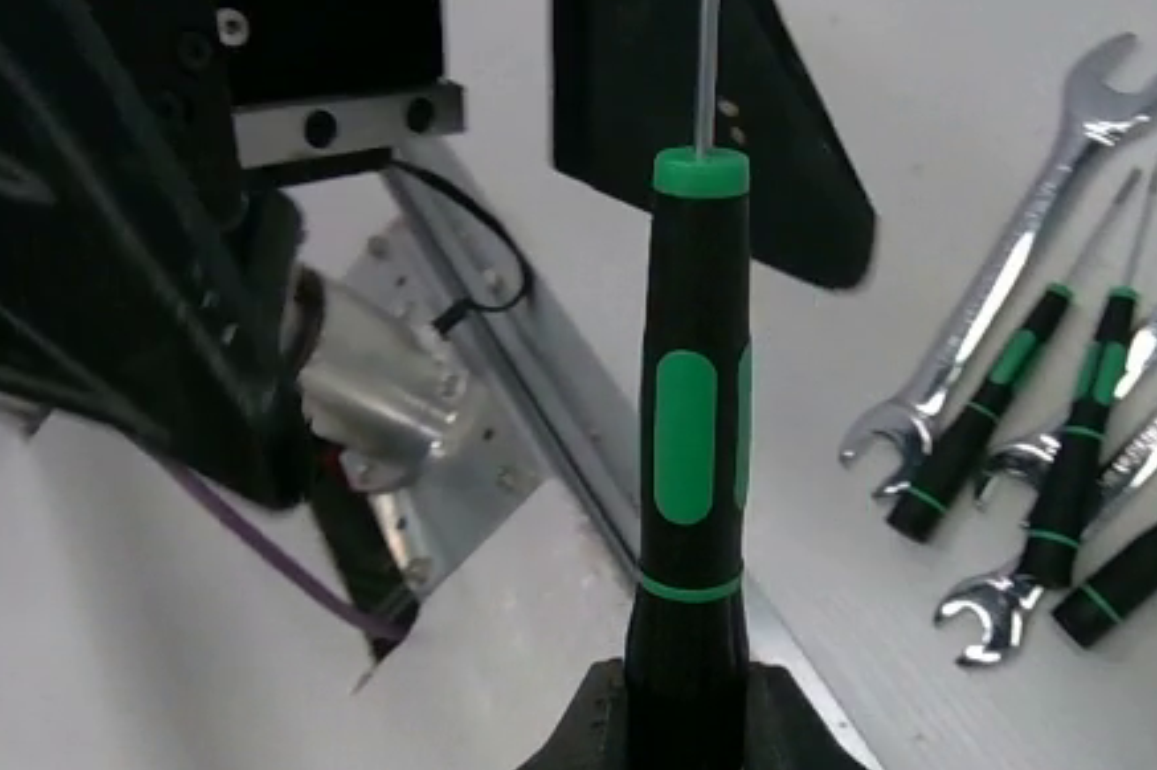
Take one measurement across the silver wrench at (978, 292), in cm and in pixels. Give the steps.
True span ≈ 14.5 cm
Opposite edges: (877, 438), (1119, 90)
Apparent span = √((1119 - 877)² + (438 - 90)²) = 424 px
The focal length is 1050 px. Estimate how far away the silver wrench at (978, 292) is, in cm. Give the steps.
Depth = focal length · true span / apparent span = 1050 · 14.5 / 424 = 35.9 cm
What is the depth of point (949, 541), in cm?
34.7
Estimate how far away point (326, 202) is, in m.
0.581
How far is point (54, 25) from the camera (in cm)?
10.1
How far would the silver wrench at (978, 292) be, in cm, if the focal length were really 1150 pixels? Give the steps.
Depth = focal length · true span / apparent span = 1150 · 14.5 / 424 = 39.3 cm
